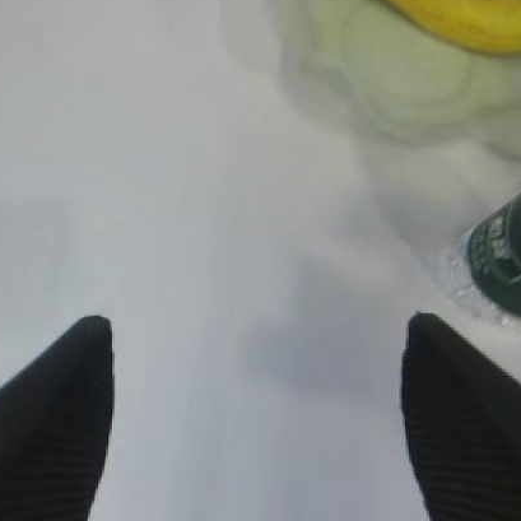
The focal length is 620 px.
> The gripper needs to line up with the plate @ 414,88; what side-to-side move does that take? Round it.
4 in right
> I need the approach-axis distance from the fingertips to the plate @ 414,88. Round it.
12 in
